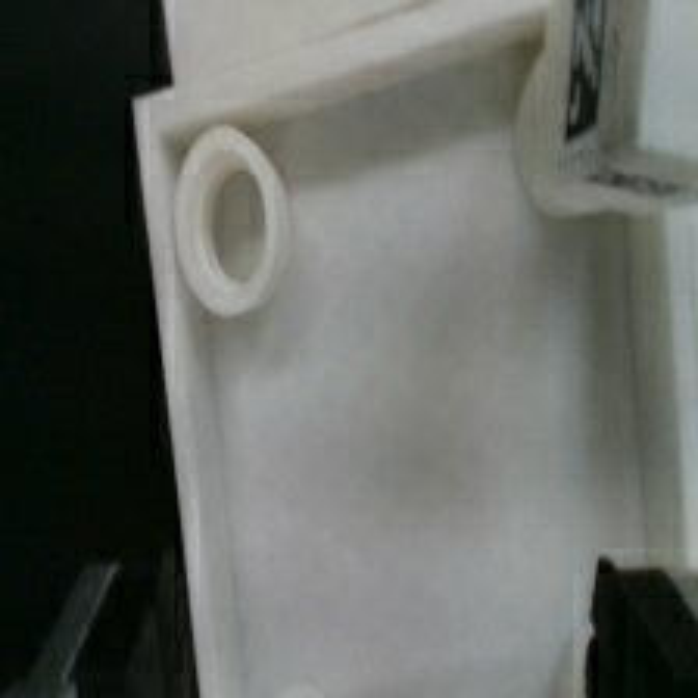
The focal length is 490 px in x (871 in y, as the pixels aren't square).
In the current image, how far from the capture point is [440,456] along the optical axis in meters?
0.18

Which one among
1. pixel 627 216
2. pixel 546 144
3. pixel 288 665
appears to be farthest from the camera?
pixel 288 665

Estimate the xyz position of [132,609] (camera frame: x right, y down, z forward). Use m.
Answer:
(-0.034, 0.023, 0.076)

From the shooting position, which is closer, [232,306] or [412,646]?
[232,306]

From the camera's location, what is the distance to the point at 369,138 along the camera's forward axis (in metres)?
0.18

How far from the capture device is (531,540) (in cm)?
18.0

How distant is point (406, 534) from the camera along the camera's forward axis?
0.18m

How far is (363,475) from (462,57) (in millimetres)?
90

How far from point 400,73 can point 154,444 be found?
119 millimetres

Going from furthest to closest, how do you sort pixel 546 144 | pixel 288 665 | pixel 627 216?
1. pixel 288 665
2. pixel 627 216
3. pixel 546 144

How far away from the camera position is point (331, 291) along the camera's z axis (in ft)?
0.59

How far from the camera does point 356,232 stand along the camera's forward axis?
0.18 meters

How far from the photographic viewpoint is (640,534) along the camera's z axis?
17.7 cm

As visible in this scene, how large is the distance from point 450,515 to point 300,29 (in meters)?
0.11

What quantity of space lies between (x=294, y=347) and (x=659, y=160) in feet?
0.40

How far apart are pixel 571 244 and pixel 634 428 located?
0.04 metres

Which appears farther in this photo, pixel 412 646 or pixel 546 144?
pixel 412 646

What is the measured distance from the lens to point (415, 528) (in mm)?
183

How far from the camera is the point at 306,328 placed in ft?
0.59

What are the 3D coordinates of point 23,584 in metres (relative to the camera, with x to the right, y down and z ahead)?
(-0.131, 0.054, 0.195)

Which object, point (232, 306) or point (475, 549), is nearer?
point (232, 306)

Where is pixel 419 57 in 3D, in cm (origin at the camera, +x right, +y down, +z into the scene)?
(2.1, -5.1, 15.5)

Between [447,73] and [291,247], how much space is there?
0.07 meters
